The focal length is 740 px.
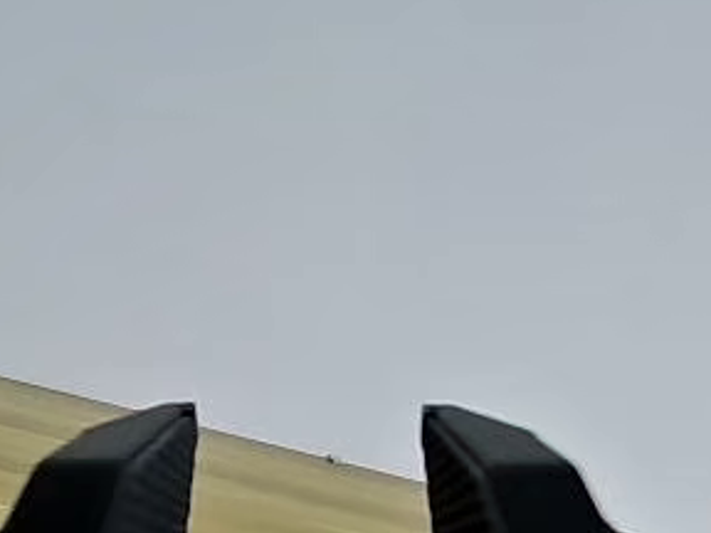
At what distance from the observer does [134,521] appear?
0.067 m

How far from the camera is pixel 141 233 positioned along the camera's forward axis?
79.2 cm

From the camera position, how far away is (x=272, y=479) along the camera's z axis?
0.714 meters

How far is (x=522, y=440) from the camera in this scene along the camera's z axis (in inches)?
3.12

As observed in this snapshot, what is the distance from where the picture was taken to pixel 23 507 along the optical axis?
0.209ft

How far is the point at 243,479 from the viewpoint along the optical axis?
691 mm

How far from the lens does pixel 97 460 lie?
69 mm

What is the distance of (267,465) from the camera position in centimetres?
76.2

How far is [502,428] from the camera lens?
8.3 cm
